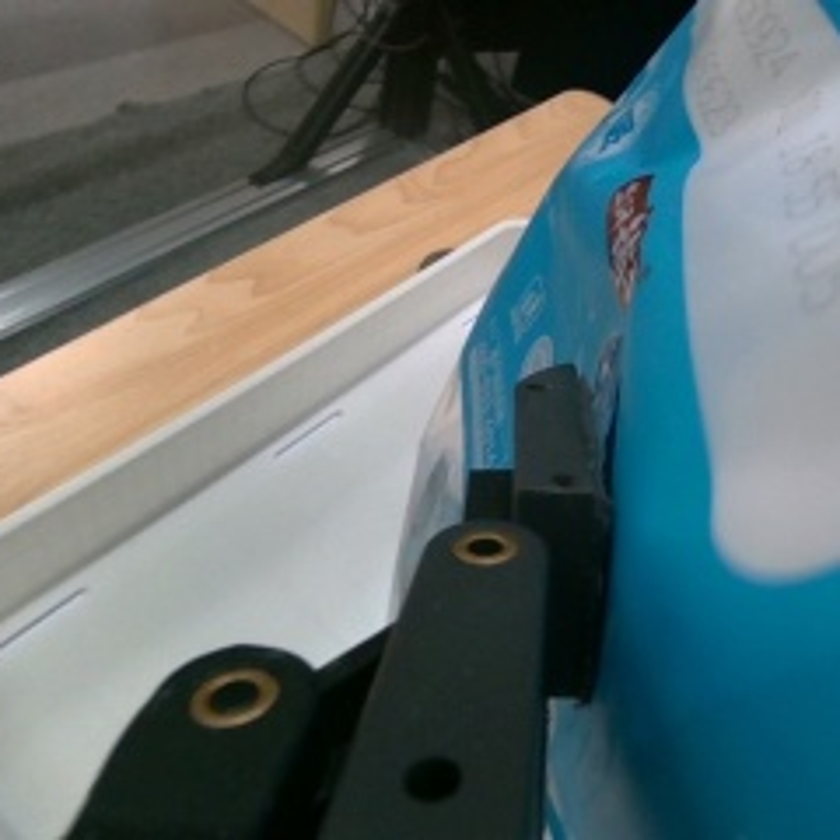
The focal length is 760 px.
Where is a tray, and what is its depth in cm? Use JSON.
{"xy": [215, 544], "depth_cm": 27.4}
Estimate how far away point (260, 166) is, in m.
1.453
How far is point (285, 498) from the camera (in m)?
0.292
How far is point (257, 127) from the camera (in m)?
1.529
